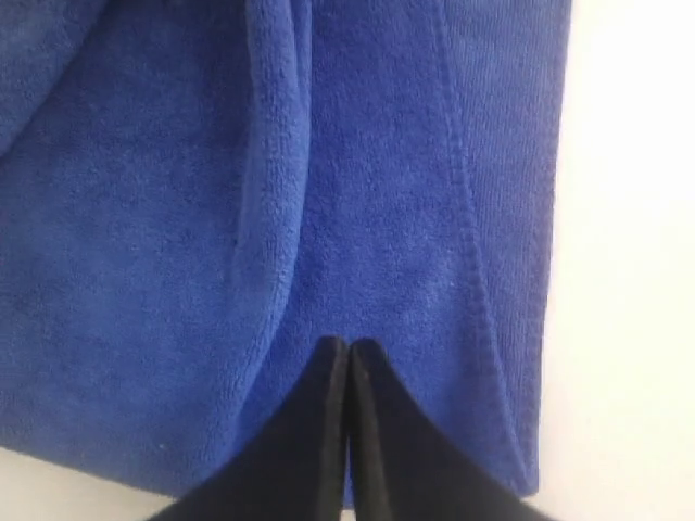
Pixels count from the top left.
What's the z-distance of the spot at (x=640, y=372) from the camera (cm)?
17.5 cm.
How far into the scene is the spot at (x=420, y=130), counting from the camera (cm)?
18.0 cm.
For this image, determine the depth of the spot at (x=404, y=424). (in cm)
8.2 cm.
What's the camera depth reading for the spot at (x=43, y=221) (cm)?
18.0 cm.
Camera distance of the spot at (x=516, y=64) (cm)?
17.8 cm.
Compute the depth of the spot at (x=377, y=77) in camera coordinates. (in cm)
18.1 cm.
